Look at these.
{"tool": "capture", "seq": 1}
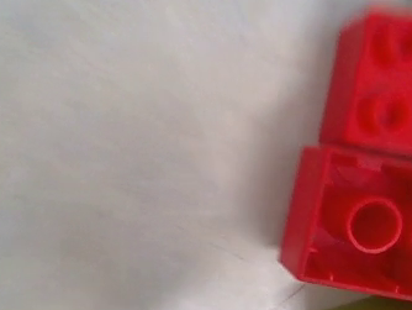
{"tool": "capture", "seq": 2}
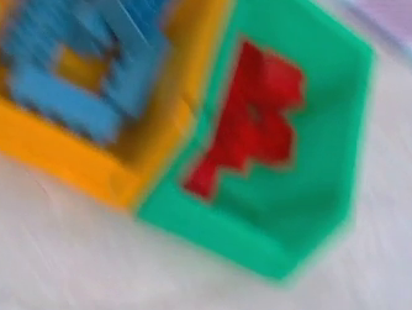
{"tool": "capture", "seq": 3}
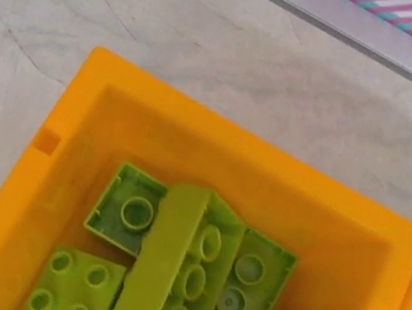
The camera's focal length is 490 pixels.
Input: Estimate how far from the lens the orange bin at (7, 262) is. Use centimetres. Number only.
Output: 14.0
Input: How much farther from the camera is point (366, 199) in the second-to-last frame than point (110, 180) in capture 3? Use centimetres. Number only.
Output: 24.3
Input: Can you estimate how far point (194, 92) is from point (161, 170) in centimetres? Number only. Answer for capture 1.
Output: 2.2
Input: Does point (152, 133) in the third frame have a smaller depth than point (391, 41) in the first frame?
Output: no
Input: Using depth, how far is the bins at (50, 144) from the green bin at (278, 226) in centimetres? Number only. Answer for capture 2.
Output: 17.2
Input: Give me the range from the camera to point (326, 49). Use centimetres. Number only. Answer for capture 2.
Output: 36.9
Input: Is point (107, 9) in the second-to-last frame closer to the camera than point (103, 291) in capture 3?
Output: no
